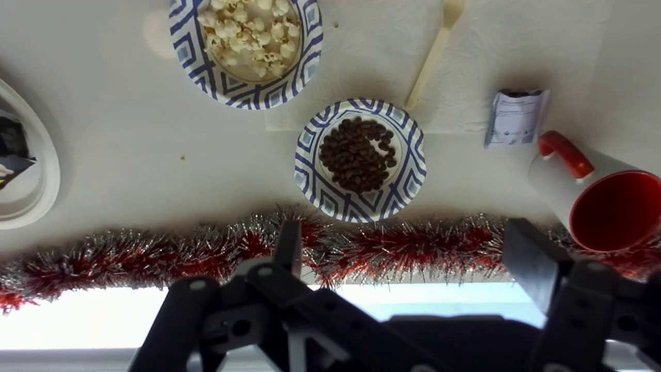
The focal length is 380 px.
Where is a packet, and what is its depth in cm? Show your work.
Position in the image: (514, 121)
Endpoints: (510, 146), (523, 90)
Size in the image = sqrt((523 - 510)^2 + (146 - 90)^2) = 57 px
Actual size ≈ 6.4 cm
Distance = focal length * actual size / size in the image = 380 * 6.4 / 57 = 42.7 cm
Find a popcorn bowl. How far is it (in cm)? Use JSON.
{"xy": [247, 96], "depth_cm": 40.2}
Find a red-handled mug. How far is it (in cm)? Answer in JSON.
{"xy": [581, 188], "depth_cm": 36.2}
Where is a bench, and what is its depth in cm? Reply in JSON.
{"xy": [129, 129], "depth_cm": 45.5}
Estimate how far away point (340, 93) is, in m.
0.425
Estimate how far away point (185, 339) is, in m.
0.087
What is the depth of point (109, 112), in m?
0.447
